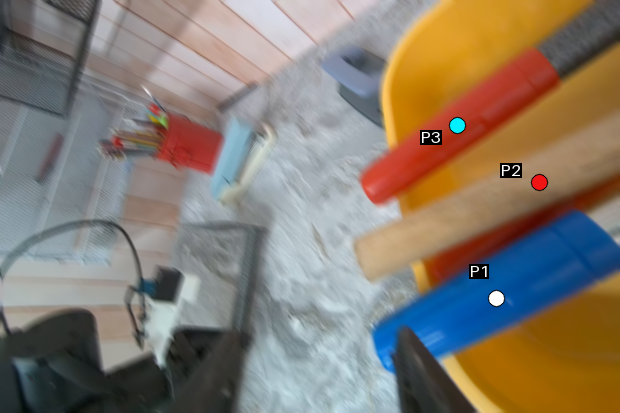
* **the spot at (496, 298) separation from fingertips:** 79 millimetres
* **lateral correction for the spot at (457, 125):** Right
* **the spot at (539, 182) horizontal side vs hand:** Right
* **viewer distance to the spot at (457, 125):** 150 millimetres
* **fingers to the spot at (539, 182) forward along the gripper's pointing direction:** 48 millimetres
